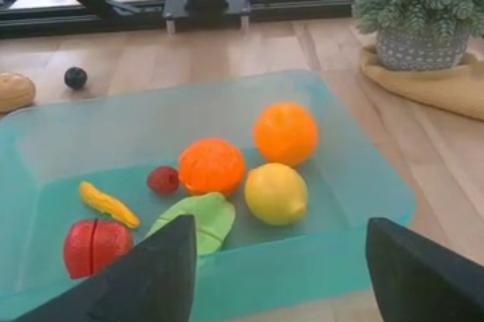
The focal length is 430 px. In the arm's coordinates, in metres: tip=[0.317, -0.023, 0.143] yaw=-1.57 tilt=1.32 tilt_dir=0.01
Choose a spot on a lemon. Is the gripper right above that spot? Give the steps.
Lemon: pixel (275, 187)
Going straight down, the gripper lands: below the image
Offset right in the image ≈ 0.010 m
Offset up in the image ≈ 0.159 m
Image right, in the arm's axes = (cos(yaw), sin(yaw)) = (cos(-1.57), sin(-1.57)) = (0.001, -1.000)
Image up, in the arm's axes = (-sin(yaw), cos(yaw)) = (1.000, 0.001)
Move = offset right × image right + offset up × image up = 0.010 × (0.001, -1.000) + 0.159 × (1.000, 0.001) = (0.159, -0.010) m
New position = tip + move = (0.317, -0.023) + (0.159, -0.010) = (0.476, -0.033) m
Length of the move = √(0.159² + (-0.010)²) = 0.159 m
Lined up (within 0.02 m)? 0.159 ≥ 0.02, so no
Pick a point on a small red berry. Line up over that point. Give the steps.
Small red berry: pixel (162, 181)
Going straight down, the gripper lands: below the image
Offset right in the image ≈ -0.076 m
Offset up in the image ≈ 0.198 m
Image right, in the arm's axes = (cos(yaw), sin(yaw)) = (cos(-1.57), sin(-1.57)) = (0.001, -1.000)
Image up, in the arm's axes = (-sin(yaw), cos(yaw)) = (1.000, 0.001)
Move = offset right × image right + offset up × image up = -0.076 × (0.001, -1.000) + 0.198 × (1.000, 0.001) = (0.198, 0.076) m
New position = tip + move = (0.317, -0.023) + (0.198, 0.076) = (0.515, 0.053) m
Length of the move = √(0.198² + 0.076²) = 0.212 m
Lined up already (within 0.02 m)? 0.212 ≥ 0.02, so no
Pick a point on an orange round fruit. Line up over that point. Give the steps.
Orange round fruit: pixel (284, 128)
Going straight down, the gripper lands: below the image
Offset right in the image ≈ 0.021 m
Offset up in the image ≈ 0.221 m
Image right, in the arm's axes = (cos(yaw), sin(yaw)) = (cos(-1.57), sin(-1.57)) = (0.001, -1.000)
Image up, in the arm's axes = (-sin(yaw), cos(yaw)) = (1.000, 0.001)
Move = offset right × image right + offset up × image up = 0.021 × (0.001, -1.000) + 0.221 × (1.000, 0.001) = (0.221, -0.021) m
New position = tip + move = (0.317, -0.023) + (0.221, -0.021) = (0.538, -0.044) m
Length of the move = √(0.221² + (-0.021)²) = 0.222 m
Lined up already (within 0.02 m)? 0.222 ≥ 0.02, so no
